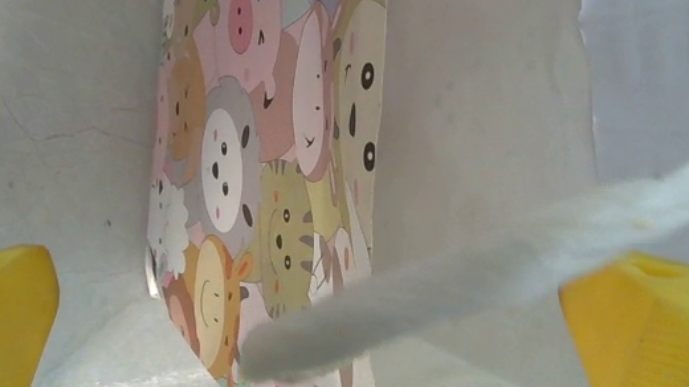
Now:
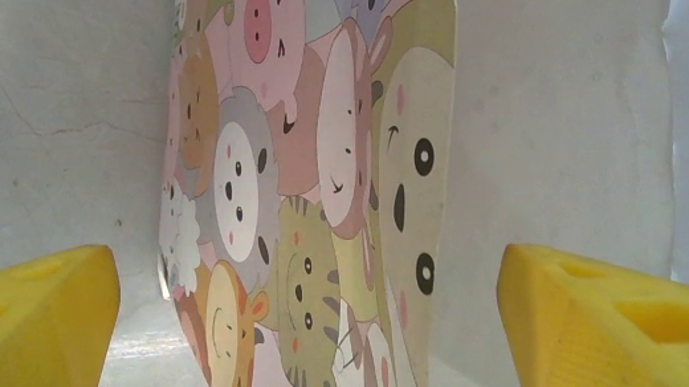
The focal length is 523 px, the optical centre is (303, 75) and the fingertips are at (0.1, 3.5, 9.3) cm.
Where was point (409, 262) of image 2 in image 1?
[359, 155]
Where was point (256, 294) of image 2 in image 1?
[241, 257]
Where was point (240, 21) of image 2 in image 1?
[225, 20]
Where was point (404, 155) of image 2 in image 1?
[355, 81]
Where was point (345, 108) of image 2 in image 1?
[314, 74]
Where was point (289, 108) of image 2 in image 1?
[268, 86]
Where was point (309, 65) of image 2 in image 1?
[285, 47]
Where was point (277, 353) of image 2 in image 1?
[261, 300]
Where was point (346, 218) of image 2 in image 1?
[317, 163]
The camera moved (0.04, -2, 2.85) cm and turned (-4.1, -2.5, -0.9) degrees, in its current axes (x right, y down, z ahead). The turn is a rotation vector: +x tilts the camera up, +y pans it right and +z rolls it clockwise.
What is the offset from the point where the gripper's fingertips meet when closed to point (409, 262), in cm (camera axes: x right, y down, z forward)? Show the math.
In image 1: (359, 155)
Lens distortion: small
Without the rotation = (359, 155) rotated by (4.1, 2.5, 0.9) degrees = (381, 118)
Disparity in y = 118 - 262 = -144 px
Pixels from centre = 118 - 75 = 43 px
Depth = (focal length · move down - pixels from centre · move ahead) / disparity = (523 · (-2) - 43 · 2.85) / (-144) = (-1046 - 122.55) / (-144) = -1168.55 / (-144) = 8.1 cm
Right of the camera = (x - centre x) · depth / focal length = (409 - 303) · 8.1 / 523 = 1.6 cm
Down from the camera = (y - centre y) · depth / focal length = (262 - 75) · 8.1 / 523 = 2.9 cm
From the fingertips = (right, down, depth) - fingertips = (1.6, 2.9, 8.1) - (0.1, 3.5, 9.3) = (1.5, -0.6, -1.2) cm
Between the fingers? maybe
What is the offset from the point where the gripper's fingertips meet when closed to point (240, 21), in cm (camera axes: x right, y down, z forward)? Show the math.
In image 1: (225, 20)
Lens distortion: small
Without the rotation = (225, 20) rotated by (4.1, 2.5, 0.9) degrees = (249, -19)
Disparity in y = -19 - 21 = -40 px
Pixels from centre = -19 - 75 = -94 px
Depth = (focal length · move down - pixels from centre · move ahead) / disparity = (523 · (-2) - (-94) · 2.85) / (-40) = (-1046 - (-267.9)) / (-40) = -778.1 / (-40) = 19.5 cm
Right of the camera = (x - centre x) · depth / focal length = (240 - 303) · 19.5 / 523 = -2.3 cm
Down from the camera = (y - centre y) · depth / focal length = (21 - 75) · 19.5 / 523 = -2.0 cm
From the fingertips = (right, down, depth) - fingertips = (-2.3, -2.0, 19.5) - (0.1, 3.5, 9.3) = (-2.4, -5.5, 10.2) cm
Between the fingers? no
